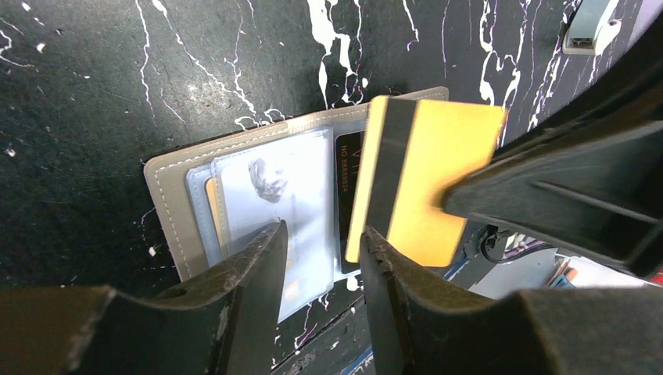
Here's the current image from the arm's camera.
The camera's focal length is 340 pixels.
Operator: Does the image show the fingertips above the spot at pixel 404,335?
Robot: Yes.
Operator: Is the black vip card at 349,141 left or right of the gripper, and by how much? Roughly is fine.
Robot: Right: 13 mm.
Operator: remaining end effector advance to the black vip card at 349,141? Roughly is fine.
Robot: 38 mm.
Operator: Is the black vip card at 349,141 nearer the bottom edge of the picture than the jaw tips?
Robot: No.
